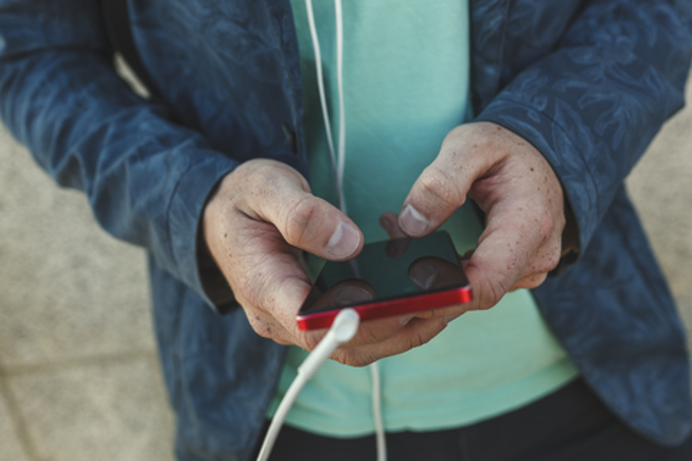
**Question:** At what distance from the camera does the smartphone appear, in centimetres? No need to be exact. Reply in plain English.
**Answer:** 26 cm or so.

